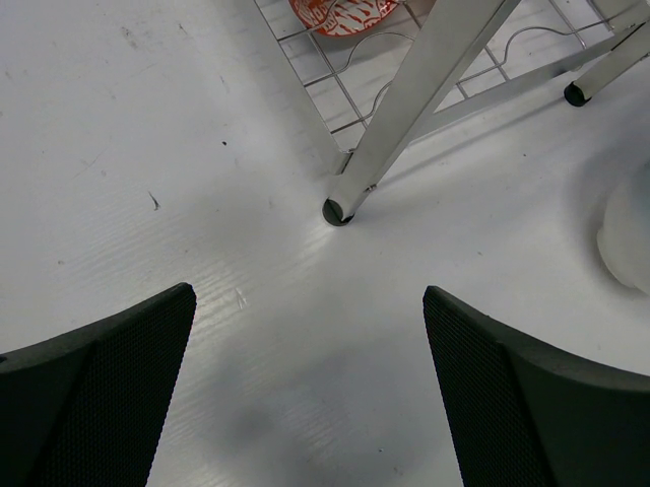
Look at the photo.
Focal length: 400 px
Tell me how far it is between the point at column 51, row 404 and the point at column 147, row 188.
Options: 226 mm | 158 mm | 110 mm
226 mm
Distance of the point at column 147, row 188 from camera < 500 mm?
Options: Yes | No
Yes
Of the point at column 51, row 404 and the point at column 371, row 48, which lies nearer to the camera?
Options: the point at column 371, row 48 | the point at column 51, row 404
the point at column 51, row 404
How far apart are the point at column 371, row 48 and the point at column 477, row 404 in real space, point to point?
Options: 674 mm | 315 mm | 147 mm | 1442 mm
315 mm
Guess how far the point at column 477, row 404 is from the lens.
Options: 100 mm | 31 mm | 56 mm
100 mm
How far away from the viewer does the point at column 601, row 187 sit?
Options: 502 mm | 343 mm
343 mm
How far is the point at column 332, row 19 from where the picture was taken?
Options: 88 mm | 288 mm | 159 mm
288 mm
